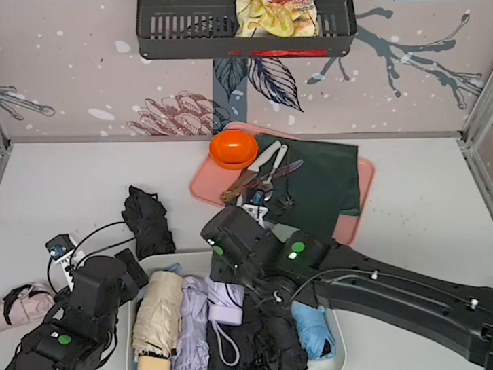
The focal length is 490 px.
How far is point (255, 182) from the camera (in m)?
1.14
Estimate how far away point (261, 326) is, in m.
0.86
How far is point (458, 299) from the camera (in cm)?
48.3
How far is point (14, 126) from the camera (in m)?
1.24
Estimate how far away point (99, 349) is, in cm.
62.8
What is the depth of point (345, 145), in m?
1.21
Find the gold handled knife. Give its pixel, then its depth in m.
(247, 175), 1.156 m
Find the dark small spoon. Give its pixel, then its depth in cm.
(286, 202), 108.0 cm
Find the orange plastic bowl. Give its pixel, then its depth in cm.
(231, 149), 114.3 cm
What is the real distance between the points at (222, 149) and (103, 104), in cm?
32.0
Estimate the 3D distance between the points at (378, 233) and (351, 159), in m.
0.20
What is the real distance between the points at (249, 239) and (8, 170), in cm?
77.7
